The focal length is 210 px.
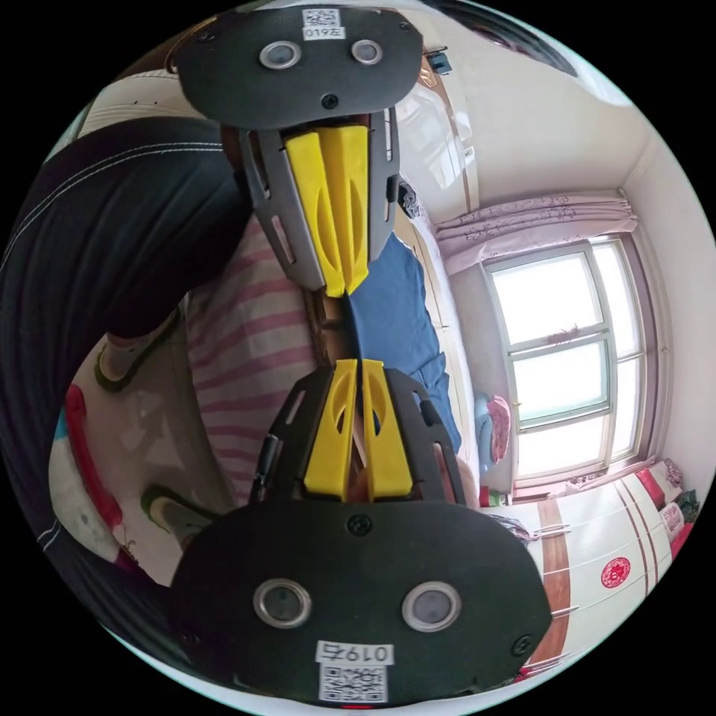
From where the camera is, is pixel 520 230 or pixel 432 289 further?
pixel 520 230

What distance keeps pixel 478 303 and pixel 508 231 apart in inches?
44.17

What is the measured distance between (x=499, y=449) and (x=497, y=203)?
3.308 meters

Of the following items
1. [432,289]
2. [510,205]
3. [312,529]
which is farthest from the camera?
[510,205]

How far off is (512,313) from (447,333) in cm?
238.6

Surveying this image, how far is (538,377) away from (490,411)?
4.345 feet

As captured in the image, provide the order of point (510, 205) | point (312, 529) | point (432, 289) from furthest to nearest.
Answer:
point (510, 205)
point (432, 289)
point (312, 529)

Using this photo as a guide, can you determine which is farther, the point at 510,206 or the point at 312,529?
the point at 510,206

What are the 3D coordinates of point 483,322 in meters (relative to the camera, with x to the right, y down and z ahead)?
(1.834, -0.560, 2.662)

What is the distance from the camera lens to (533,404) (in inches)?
104.30

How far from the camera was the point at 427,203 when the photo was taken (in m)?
1.939

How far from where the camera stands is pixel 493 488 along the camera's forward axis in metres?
2.816

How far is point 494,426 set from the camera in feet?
7.125

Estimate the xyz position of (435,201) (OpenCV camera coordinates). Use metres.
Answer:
(0.926, -1.847, 1.904)

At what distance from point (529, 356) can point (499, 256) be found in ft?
5.167

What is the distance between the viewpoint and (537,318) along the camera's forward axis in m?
2.495

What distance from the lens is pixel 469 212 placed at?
220.1 cm

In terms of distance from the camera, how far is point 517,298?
8.560 ft

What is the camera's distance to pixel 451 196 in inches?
72.29

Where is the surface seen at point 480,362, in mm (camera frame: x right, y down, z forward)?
(1828, 15, 2761)

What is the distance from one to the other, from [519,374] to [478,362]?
80.4 centimetres

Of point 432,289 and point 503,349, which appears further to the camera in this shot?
point 503,349

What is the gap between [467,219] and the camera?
88.04 inches
